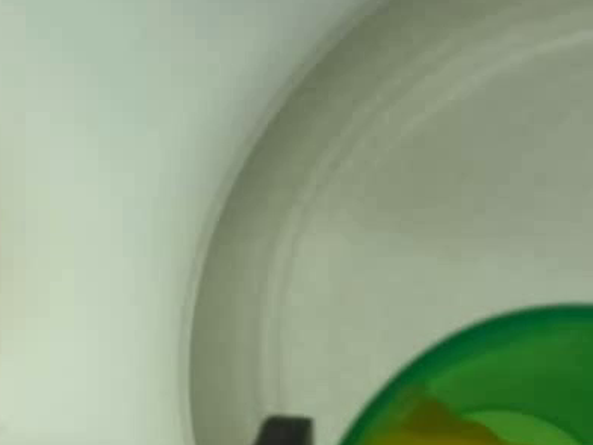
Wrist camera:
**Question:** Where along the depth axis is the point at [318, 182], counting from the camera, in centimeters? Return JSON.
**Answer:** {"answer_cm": 30.0}

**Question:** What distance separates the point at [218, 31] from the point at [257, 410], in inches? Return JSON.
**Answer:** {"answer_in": 4.2}

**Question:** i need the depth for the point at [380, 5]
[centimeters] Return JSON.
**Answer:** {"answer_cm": 27.3}

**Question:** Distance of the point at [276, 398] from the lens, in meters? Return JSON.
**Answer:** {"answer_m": 0.313}

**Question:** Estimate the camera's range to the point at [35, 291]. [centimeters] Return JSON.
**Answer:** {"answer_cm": 32.2}

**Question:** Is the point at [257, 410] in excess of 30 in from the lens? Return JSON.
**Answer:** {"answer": false}

